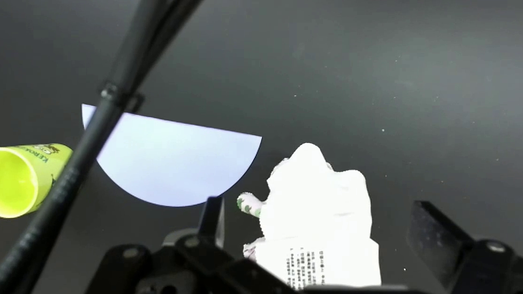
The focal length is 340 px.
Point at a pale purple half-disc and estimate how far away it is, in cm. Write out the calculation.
Pixel: (173, 161)
Endpoints: (169, 206), (183, 123)
Apparent size = sqrt((183 - 169)^2 + (206 - 123)^2) = 84 px
Actual size: about 12.0 cm
Depth = focal length * actual size / apparent size = 340 * 12.0 / 84 = 48.6 cm
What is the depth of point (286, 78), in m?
0.450
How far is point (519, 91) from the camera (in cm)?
41.9
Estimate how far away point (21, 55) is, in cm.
49.0
